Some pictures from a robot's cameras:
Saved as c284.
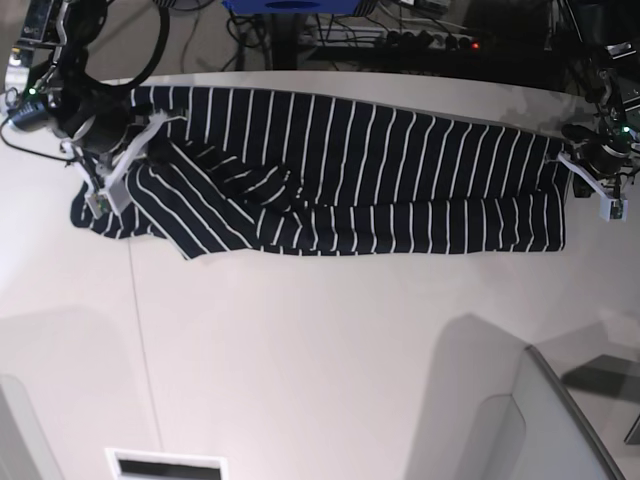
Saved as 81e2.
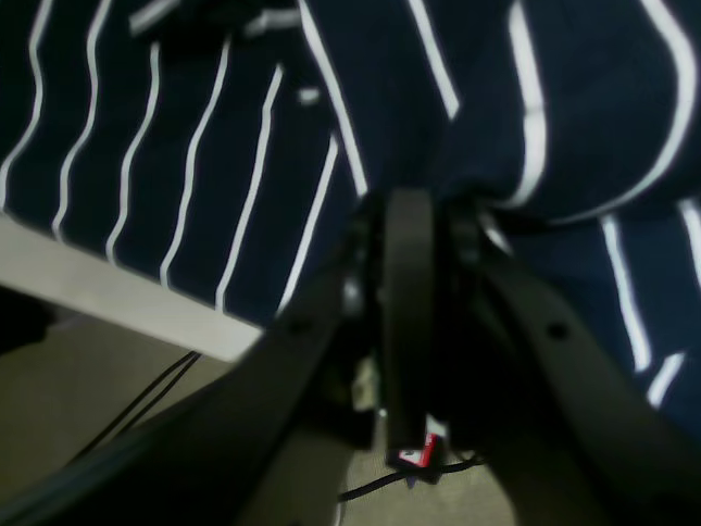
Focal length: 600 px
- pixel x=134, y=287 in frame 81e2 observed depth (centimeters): 27.1
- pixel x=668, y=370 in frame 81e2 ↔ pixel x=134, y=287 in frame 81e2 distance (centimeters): 21.7
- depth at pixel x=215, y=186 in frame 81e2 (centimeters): 24.1
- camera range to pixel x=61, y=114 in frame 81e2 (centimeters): 26.1
